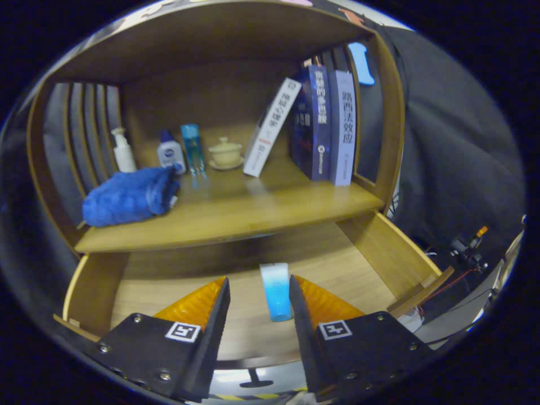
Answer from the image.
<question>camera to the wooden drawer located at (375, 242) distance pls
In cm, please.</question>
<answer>Depth: 27.5 centimeters.</answer>
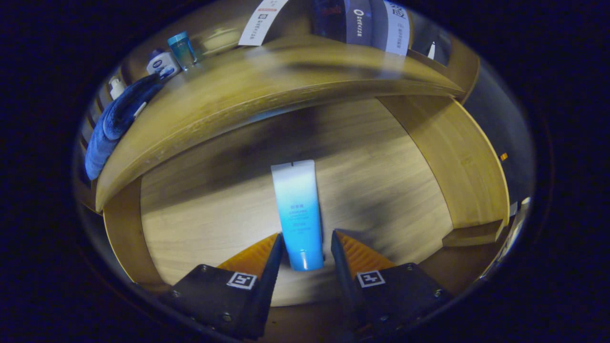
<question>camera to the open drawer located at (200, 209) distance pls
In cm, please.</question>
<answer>Depth: 16.7 centimeters.</answer>
